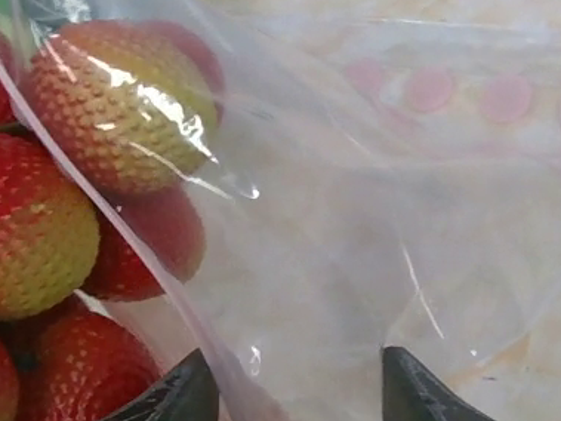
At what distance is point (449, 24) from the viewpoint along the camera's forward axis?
1.174 ft

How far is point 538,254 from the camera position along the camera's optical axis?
0.281 metres

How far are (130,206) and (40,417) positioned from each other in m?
0.048

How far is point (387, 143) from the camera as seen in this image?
1.089 feet

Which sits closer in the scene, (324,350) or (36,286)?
(36,286)

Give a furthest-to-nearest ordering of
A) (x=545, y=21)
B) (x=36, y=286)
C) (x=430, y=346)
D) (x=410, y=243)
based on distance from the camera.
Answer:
(x=545, y=21) > (x=410, y=243) > (x=430, y=346) > (x=36, y=286)

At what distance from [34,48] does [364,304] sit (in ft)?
0.636

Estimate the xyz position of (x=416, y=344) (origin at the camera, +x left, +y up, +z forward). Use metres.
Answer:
(-0.061, -0.060, 0.280)

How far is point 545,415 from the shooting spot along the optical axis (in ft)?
0.817

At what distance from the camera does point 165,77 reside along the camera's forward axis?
5.46 inches

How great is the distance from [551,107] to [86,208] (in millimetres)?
252

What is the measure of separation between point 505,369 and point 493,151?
10.8cm

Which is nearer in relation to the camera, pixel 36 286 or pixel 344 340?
pixel 36 286

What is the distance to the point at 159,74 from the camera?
0.138 m

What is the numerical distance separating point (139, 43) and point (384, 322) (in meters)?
0.187

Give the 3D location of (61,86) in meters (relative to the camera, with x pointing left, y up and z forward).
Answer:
(0.044, 0.025, 0.136)

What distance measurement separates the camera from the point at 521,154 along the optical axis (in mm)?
305

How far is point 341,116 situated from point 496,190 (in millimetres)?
95

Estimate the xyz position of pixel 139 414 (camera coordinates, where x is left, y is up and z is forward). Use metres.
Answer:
(0.022, -0.032, 0.100)

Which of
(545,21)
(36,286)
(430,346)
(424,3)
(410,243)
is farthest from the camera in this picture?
(424,3)

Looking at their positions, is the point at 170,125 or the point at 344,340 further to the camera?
the point at 344,340

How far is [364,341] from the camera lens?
0.941ft

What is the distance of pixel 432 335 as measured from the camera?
28.0 centimetres
